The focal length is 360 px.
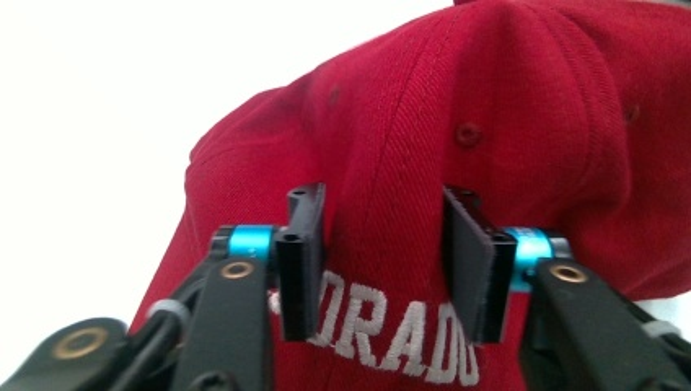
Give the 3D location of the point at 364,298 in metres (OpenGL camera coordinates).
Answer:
(0.006, -0.032, -0.109)

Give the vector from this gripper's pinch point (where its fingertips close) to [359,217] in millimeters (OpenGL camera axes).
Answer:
(-5, 1, 7)

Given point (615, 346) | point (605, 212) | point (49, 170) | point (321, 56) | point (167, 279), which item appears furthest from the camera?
point (321, 56)

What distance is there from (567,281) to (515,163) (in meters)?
0.042

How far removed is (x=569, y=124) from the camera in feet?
0.346

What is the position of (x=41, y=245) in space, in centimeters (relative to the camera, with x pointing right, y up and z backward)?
(-14.6, -2.4, -16.8)

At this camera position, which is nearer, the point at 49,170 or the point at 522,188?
the point at 522,188

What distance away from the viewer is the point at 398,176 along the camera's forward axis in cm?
10.3

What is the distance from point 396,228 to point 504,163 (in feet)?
0.116

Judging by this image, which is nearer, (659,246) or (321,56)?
(659,246)

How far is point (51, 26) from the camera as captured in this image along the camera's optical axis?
0.267 meters

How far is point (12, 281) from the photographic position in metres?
0.157

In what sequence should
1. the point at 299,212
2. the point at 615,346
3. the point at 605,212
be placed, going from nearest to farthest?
the point at 615,346 → the point at 299,212 → the point at 605,212

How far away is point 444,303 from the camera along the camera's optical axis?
98mm

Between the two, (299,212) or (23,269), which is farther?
(23,269)

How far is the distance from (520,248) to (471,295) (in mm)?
15

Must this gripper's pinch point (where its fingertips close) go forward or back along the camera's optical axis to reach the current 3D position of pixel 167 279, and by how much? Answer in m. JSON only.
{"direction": "forward", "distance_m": 0.037}

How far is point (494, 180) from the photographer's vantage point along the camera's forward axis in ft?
0.331

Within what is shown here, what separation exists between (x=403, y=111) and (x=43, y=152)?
21.2 cm

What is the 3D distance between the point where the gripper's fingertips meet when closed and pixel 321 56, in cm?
17.3

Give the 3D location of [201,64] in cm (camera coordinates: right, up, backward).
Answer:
(-9.9, 9.0, -24.2)

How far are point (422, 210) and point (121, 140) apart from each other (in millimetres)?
191

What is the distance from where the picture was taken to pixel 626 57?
0.103 meters

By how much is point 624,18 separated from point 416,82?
63 mm

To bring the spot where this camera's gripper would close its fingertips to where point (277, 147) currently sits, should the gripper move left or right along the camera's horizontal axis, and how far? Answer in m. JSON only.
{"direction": "left", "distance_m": 0.036}

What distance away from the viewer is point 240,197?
0.426 feet

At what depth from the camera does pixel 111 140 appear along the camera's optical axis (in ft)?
0.672
